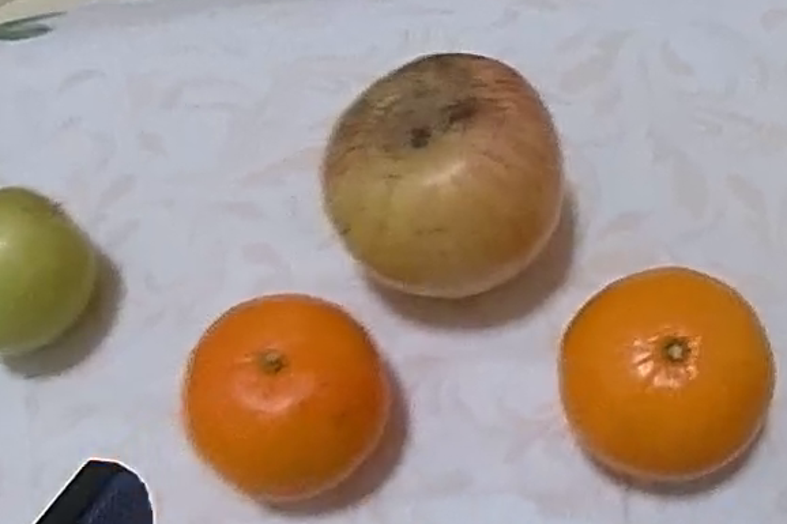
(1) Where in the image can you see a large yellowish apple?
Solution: [441, 174]
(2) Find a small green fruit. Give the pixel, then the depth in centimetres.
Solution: [19, 270], 22.8 cm
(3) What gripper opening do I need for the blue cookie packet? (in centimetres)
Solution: not in frame
